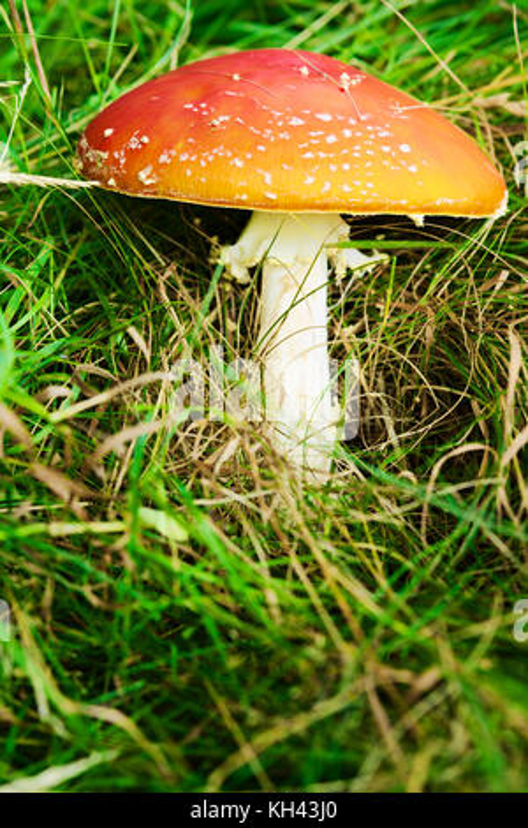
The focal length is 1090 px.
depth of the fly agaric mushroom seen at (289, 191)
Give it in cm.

32.0 cm

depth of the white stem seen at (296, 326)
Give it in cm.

38.4 cm

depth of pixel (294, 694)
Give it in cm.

28.4 cm

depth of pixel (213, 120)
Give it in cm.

33.1 cm

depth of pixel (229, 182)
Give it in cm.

32.2 cm

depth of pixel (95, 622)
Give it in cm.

30.1 cm

